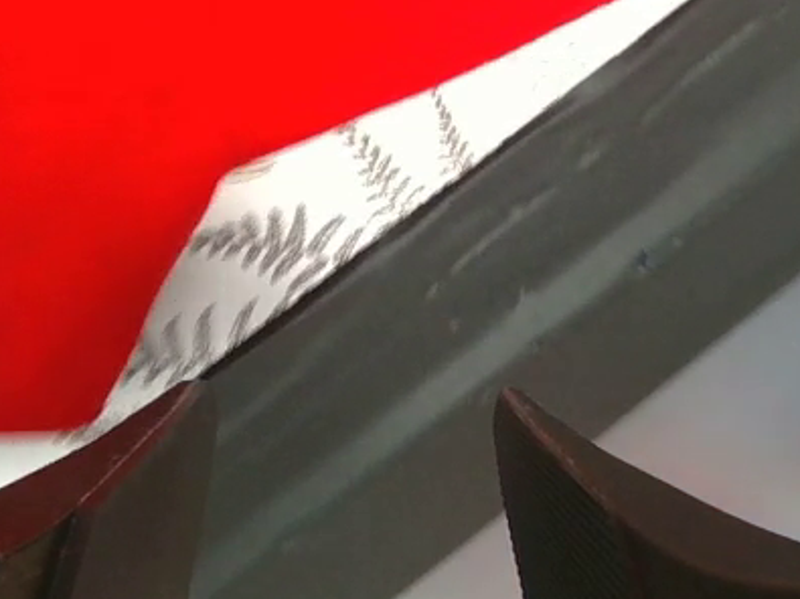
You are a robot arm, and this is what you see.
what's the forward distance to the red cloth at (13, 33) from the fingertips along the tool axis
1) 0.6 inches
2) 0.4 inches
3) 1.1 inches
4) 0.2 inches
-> 3
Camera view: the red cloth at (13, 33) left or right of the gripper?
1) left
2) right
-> 1
